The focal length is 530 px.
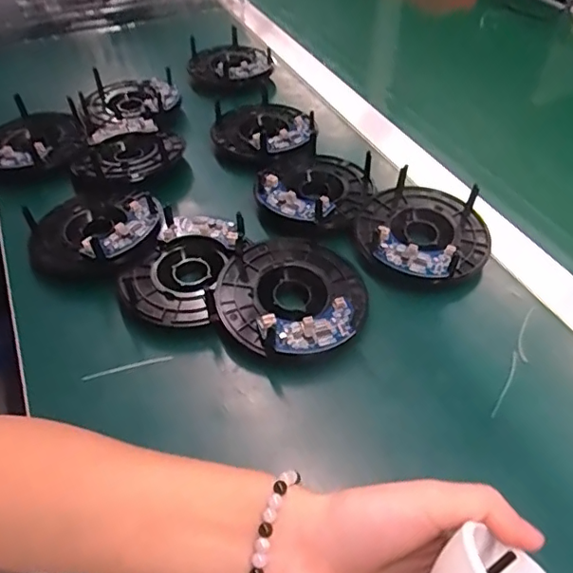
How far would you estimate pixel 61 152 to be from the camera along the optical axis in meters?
0.493

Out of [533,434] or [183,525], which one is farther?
[533,434]

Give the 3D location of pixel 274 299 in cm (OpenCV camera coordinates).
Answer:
(-0.8, 0.9, 36.7)

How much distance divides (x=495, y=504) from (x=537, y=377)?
0.156 metres

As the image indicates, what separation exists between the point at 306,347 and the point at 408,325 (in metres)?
0.078

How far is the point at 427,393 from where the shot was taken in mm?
329

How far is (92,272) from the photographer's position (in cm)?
39.4

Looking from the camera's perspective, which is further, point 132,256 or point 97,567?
point 132,256

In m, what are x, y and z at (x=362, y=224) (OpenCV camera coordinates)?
(0.060, -0.049, 0.420)

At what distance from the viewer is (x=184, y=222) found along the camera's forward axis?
0.409 meters

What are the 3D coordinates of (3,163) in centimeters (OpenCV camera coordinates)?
(-24.8, -10.8, 46.8)

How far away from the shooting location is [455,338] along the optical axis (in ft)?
1.191

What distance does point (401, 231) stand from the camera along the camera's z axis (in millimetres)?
415

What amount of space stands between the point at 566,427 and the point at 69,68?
81.1 centimetres

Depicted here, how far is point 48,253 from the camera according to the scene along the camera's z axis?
410mm

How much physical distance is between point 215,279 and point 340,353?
0.339ft

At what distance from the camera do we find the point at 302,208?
428mm

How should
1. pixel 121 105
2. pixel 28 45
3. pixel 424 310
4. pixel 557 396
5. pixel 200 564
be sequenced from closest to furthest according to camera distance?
1. pixel 200 564
2. pixel 557 396
3. pixel 424 310
4. pixel 121 105
5. pixel 28 45

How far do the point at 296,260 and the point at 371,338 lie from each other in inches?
3.12

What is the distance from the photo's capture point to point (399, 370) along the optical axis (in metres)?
0.338

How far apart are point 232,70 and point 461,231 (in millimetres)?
336

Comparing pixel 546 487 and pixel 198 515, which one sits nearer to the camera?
pixel 198 515

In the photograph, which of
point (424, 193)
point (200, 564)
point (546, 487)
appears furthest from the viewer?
point (424, 193)
